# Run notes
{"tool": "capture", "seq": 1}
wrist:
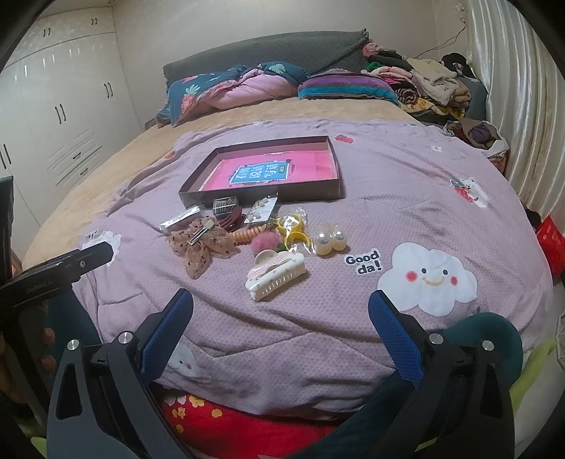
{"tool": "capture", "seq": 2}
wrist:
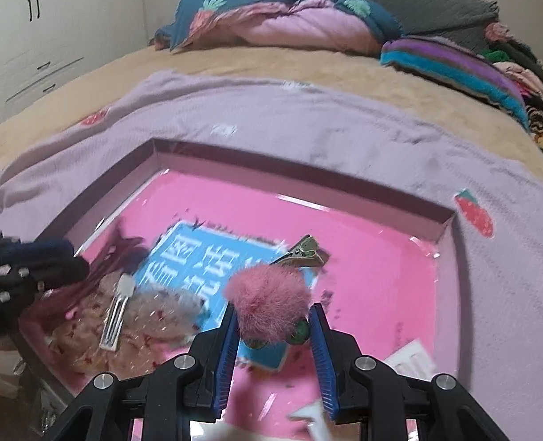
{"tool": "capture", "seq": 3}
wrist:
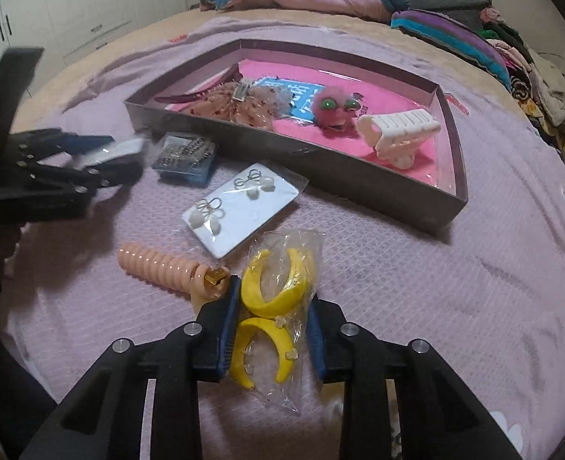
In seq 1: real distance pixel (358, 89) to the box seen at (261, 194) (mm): 1138
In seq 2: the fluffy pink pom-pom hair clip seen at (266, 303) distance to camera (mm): 112
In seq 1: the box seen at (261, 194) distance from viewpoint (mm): 366
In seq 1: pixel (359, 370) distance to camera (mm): 190
